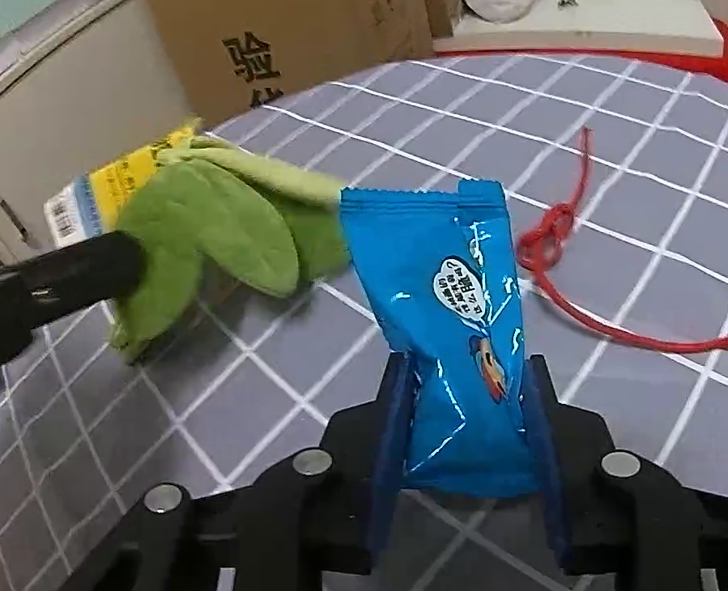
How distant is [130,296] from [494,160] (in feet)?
0.517

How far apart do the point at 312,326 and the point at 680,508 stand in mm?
136

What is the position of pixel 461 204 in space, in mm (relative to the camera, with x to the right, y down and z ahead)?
(25, -24, 126)

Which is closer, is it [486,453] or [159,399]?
[486,453]

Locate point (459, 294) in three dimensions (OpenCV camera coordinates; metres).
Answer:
(0.023, 0.000, 0.118)

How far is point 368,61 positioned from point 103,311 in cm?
67.1

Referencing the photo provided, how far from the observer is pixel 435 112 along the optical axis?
9.67 inches

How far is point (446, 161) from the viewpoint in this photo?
21.7 centimetres

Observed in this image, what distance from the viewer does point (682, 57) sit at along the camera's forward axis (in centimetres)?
82.5

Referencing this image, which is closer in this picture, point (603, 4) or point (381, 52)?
point (381, 52)

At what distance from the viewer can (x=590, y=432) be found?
3.32 inches

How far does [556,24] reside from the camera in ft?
3.143

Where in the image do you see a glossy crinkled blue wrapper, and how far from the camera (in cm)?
(466, 330), 11.5 cm

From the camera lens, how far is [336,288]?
0.186 metres

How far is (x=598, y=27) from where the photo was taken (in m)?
0.909

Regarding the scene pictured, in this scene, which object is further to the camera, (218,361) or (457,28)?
(457,28)

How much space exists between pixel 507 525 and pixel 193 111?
3.477 ft

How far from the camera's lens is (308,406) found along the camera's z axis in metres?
0.158
